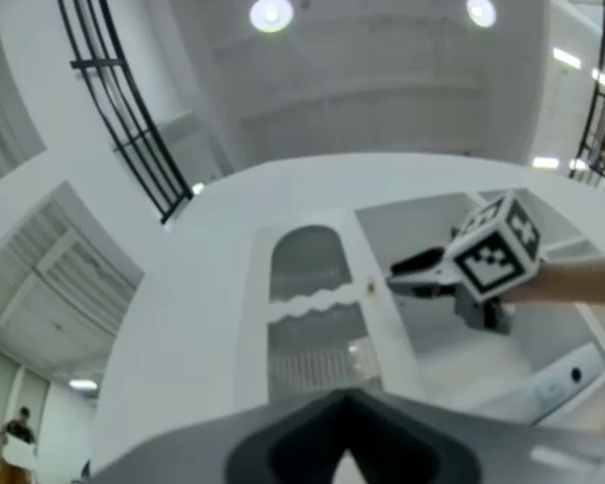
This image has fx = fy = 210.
1. Is the door at <314, 304> less than 20 centimeters from the camera?
no
